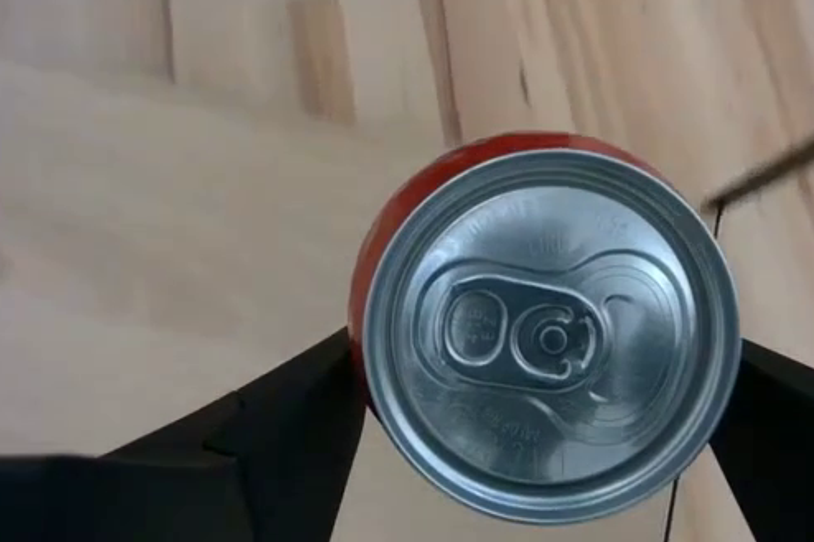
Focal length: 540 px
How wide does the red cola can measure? My estimate is 58 millimeters.
